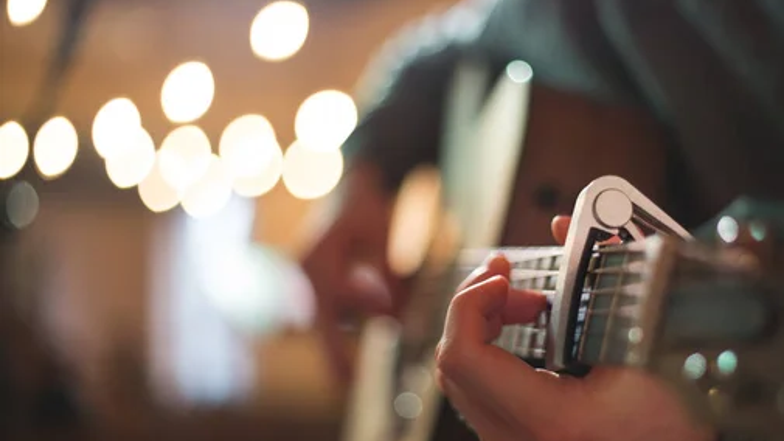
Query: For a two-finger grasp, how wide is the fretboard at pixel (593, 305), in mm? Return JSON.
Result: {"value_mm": 50}
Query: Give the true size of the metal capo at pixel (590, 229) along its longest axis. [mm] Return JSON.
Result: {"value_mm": 87}
